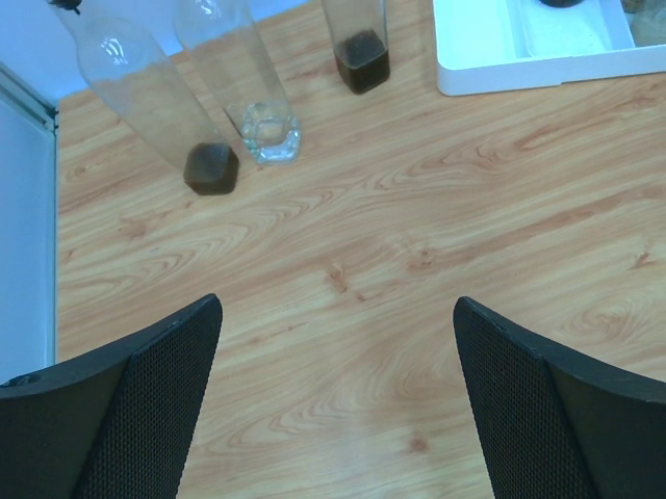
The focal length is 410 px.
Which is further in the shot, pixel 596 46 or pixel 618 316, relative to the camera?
pixel 596 46

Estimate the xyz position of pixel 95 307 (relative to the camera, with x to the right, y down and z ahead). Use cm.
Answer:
(-27.9, 6.2, 45.9)

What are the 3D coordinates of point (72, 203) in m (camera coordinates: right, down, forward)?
(-0.349, -0.064, 0.523)

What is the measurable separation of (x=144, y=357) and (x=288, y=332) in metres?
0.32

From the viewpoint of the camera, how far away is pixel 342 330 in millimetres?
395

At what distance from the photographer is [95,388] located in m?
0.07

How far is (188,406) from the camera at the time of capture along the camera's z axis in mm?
118

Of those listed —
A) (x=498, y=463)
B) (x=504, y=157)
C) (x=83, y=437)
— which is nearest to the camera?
(x=83, y=437)

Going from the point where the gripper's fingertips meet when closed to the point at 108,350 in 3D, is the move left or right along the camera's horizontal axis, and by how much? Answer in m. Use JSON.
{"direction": "left", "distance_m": 0.053}

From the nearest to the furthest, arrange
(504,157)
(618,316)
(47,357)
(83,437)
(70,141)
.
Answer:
1. (83,437)
2. (618,316)
3. (504,157)
4. (47,357)
5. (70,141)

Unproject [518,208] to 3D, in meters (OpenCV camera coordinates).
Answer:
(0.180, -0.045, 0.408)

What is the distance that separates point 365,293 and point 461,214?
0.13m

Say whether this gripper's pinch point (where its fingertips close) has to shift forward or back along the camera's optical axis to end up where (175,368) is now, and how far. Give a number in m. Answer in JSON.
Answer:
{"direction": "back", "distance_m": 0.041}

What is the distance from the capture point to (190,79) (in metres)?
0.57

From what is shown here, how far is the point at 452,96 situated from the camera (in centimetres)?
47.2

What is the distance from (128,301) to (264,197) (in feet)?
0.63

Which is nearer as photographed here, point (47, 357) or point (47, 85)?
point (47, 357)

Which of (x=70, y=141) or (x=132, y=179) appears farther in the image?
(x=70, y=141)

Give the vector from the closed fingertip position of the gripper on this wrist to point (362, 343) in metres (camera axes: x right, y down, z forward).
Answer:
(0.023, 0.066, 0.238)

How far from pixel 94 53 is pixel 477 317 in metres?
0.34

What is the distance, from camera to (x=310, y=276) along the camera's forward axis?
16.65 inches

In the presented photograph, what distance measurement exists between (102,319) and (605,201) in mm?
543

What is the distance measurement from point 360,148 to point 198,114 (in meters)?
0.18

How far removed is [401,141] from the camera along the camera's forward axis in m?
0.46

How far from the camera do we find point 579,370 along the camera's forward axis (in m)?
0.08

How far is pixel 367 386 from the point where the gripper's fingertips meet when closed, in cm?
24.6

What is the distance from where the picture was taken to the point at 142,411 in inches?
3.55
